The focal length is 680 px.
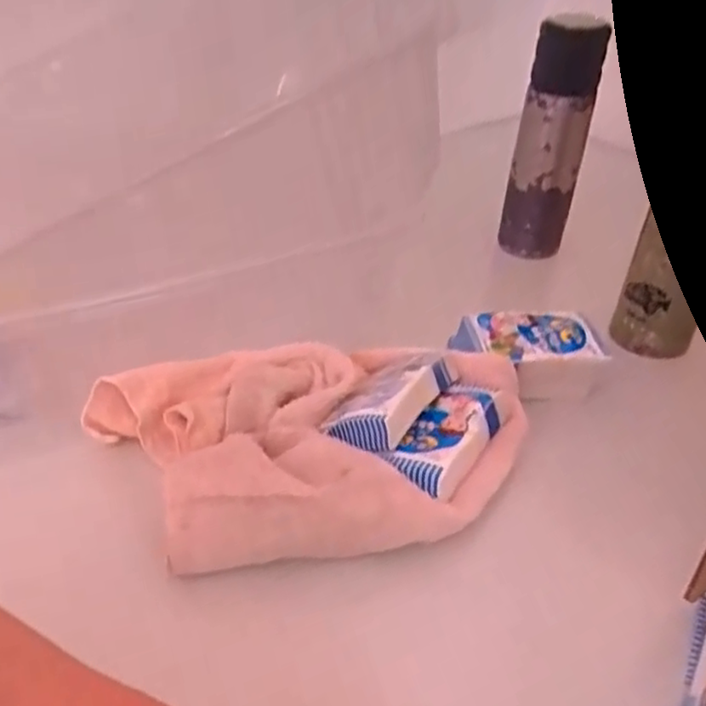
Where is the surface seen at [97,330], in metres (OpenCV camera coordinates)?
(-0.184, -0.016, 0.485)

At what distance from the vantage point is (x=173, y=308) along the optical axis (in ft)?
1.575

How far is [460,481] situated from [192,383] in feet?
0.661

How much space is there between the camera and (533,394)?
1.813 feet

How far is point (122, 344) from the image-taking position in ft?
1.705

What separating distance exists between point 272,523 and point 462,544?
135 millimetres

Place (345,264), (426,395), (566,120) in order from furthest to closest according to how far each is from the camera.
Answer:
(566,120), (345,264), (426,395)

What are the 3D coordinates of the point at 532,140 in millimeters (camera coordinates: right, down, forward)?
(173, -204, 684)

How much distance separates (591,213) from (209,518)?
0.555 m

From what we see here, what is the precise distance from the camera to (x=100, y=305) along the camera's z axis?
43.2 cm

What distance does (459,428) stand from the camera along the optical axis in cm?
46.7

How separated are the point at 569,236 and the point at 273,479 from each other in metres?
0.507

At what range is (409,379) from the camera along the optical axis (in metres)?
0.480

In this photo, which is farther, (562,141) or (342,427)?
(562,141)

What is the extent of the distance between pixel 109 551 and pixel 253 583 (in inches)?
4.44

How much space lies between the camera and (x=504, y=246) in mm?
756

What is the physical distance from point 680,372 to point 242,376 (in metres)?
0.426

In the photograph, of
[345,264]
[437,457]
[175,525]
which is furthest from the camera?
[345,264]

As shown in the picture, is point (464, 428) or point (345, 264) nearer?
point (464, 428)

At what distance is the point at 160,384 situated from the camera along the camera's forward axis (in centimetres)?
47.6

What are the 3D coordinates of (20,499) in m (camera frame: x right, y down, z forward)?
(-0.231, 0.102, 0.458)

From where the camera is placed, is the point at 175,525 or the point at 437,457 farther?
the point at 437,457

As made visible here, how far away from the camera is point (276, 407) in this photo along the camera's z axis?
0.482m
